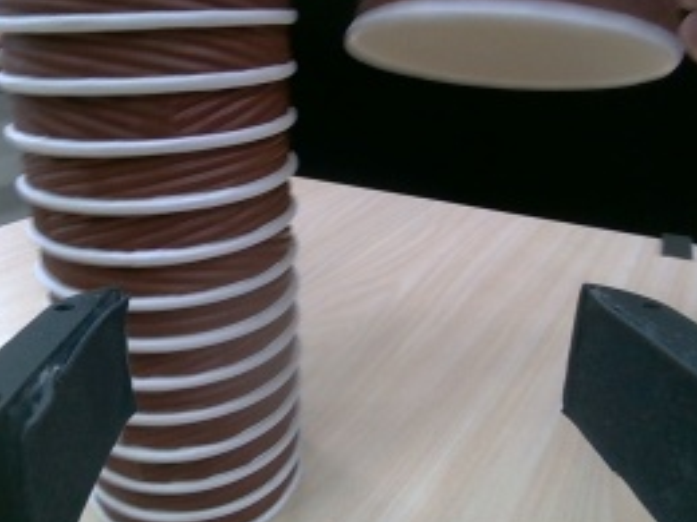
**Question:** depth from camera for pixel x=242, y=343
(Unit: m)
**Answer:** 0.182

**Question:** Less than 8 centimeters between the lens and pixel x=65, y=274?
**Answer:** No.

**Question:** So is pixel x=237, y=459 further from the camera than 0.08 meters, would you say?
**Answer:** Yes.

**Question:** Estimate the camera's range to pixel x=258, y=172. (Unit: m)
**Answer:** 0.169

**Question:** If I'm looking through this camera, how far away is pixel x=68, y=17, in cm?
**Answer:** 13.5

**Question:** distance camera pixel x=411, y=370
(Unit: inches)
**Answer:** 12.3

